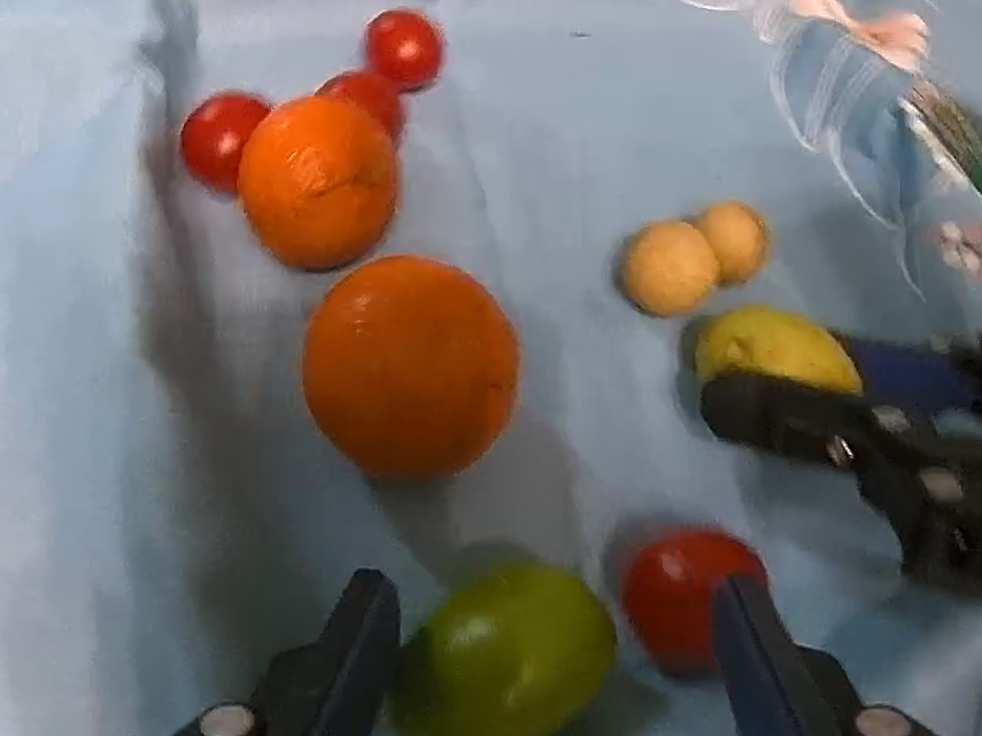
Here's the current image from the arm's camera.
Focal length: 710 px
If a cover slid in from the right edge of the image, would the green fruit at (508, 661) be hidden before or after the red tomato at (667, 589)?
After.

If a laser pointer held at the orange fruit at (412, 350) put its dot on the red tomato at (667, 589), in which direction across the image was it shining, right or left?
Right.

